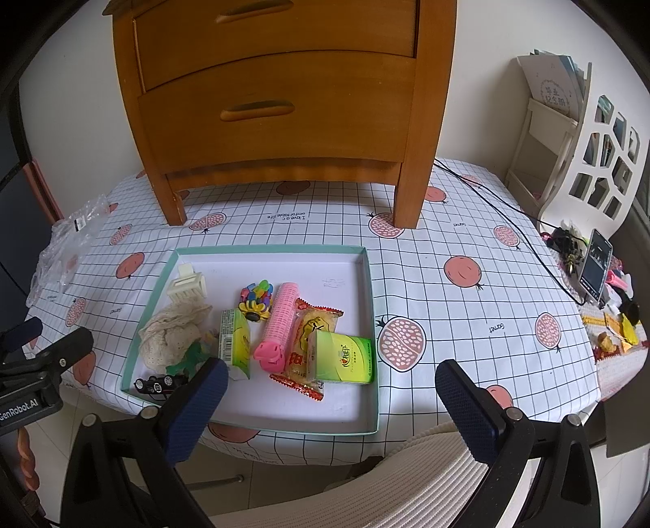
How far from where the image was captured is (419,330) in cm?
29.1

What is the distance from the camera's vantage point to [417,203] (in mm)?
363

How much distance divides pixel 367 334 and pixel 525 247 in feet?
1.351

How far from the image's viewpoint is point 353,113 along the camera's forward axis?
251mm

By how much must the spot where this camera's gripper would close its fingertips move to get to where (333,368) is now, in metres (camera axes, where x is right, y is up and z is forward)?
(0.002, -0.040, 0.090)

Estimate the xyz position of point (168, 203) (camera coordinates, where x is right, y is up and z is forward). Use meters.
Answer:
(-0.291, 0.148, 0.368)

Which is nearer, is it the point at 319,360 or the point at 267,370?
the point at 319,360

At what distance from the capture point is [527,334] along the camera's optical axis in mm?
283

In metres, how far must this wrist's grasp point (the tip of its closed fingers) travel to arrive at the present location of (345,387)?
0.137

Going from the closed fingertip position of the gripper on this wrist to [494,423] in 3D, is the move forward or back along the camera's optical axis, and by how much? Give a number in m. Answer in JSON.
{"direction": "back", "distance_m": 0.070}

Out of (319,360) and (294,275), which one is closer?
(319,360)

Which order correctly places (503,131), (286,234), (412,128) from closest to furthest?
(412,128) < (286,234) < (503,131)

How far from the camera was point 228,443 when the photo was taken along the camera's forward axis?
0.205 metres

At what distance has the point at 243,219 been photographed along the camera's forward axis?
0.420 metres

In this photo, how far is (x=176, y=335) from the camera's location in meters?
0.235

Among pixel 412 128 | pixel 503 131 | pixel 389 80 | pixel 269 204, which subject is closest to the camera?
pixel 389 80

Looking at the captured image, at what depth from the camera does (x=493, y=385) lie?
0.242 m

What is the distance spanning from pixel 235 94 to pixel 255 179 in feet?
0.447

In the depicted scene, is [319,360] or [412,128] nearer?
[319,360]

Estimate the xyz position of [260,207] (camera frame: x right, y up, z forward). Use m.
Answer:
(-0.129, 0.146, 0.441)

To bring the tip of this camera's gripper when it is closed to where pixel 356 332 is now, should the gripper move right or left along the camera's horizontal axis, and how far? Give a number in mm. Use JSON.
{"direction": "right", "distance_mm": 30}

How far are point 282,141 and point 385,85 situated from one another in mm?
151

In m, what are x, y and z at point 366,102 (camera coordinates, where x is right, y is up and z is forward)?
(0.044, 0.220, 0.239)

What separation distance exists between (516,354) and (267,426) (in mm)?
327

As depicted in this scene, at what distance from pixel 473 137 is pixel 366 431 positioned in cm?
80.0

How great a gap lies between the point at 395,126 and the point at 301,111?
0.388 ft

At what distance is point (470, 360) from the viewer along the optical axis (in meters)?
0.263
